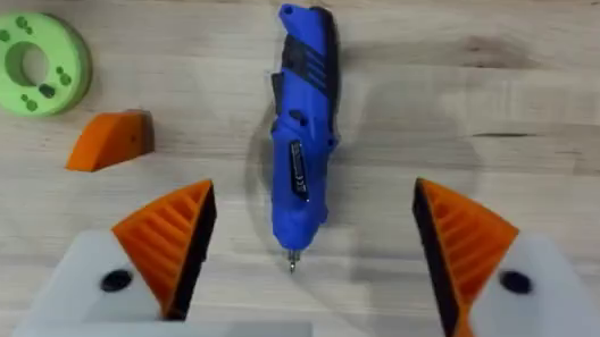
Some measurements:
- At what distance from the camera does the spot at (342,301) appear? Roughly is fine. Say it as you would aloud.
- forty centimetres
- How far apart, point to point, are the spot at (318,16) and the spot at (147,102)? Roughly is fine. Say it as you would aloud.
- seventeen centimetres
- What's the distance to the spot at (318,16) from the camera position? Roughly is fine. Say it as you would aloud.
- thirty-three centimetres
- Distance between the spot at (299,238) and the spot at (88,179) please
Roughly is fine. Say it as you would aloud.
- twenty-one centimetres
- The spot at (342,301) to the spot at (300,258), how far? Roughly is fine. Say it as you would aloud.
- six centimetres
- What's the distance from my viewpoint to the spot at (147,102)? Roughly is fine. Say it as you would aloud.
- thirty-eight centimetres
- Where along the depth axis is the spot at (85,85), counting from the camera? Roughly is fine. Say it as you would aloud.
- thirty-seven centimetres
